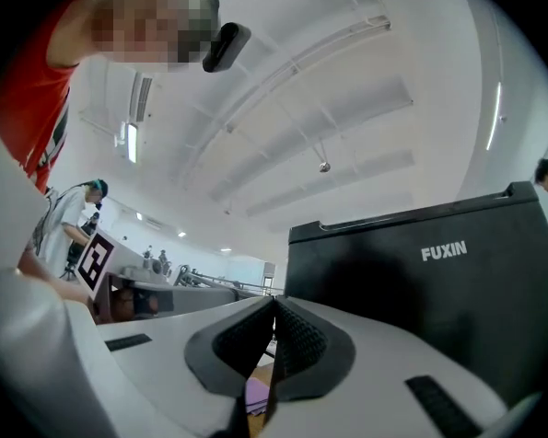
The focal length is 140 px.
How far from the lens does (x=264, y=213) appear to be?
17.707ft

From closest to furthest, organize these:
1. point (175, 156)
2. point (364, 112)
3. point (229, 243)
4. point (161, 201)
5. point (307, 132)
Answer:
point (364, 112) < point (307, 132) < point (175, 156) < point (161, 201) < point (229, 243)

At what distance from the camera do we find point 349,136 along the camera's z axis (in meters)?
2.072

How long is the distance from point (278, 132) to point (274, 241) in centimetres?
498.4

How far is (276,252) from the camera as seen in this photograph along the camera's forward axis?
22.200 ft

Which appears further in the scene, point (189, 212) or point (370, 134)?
point (189, 212)

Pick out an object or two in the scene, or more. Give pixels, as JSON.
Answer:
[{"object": "fridge", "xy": [424, 301]}]

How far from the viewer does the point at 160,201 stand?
4.227 metres

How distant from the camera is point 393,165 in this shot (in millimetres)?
2502

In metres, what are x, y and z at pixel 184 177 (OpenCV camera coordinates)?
(-2.524, -1.201, 3.501)

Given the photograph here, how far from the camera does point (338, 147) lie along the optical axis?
254.9 cm

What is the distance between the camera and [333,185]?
349.7 cm

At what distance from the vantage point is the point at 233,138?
264.6cm

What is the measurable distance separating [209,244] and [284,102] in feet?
19.137

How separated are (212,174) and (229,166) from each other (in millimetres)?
686

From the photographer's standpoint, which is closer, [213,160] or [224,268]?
[213,160]

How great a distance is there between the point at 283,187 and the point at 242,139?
175.3cm

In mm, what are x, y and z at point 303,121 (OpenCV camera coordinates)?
(517, -1741, 2189)
